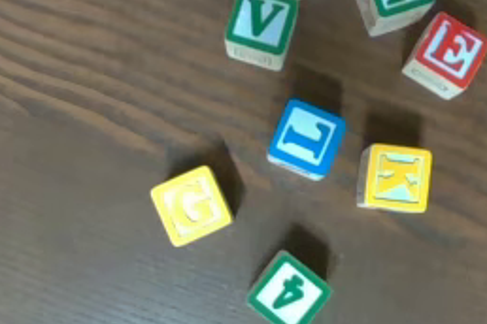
To group a napkin with the red-lettered wooden cube at (446, 59), which side of the photo, left or right, should it be placed on? -> Right
If a robot mixed up left and right and fetched what it thought was the left one of the yellow cube at (191, 204) and the red-lettered wooden cube at (446, 59) in this image, which would it bring, the red-lettered wooden cube at (446, 59) or the yellow cube at (191, 204)? -> The red-lettered wooden cube
Which way would a fan aimed from the blue cube at (304, 149) at the yellow cube at (191, 204) push the air, right or left as seen by the camera? -> Left
